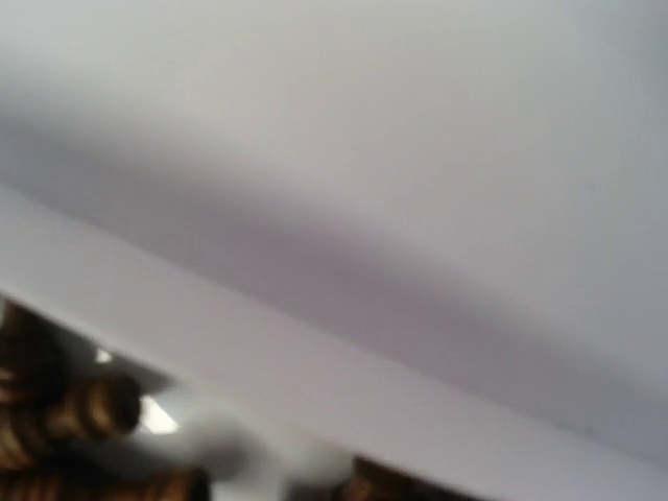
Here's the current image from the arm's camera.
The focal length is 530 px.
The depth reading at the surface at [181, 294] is 8.6 centimeters.
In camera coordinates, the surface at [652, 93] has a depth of 7.9 centimeters.
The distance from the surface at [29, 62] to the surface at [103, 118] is 1.8 centimeters.
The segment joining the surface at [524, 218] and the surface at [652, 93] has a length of 3.1 centimeters.
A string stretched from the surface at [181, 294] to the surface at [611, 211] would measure 7.3 centimeters.
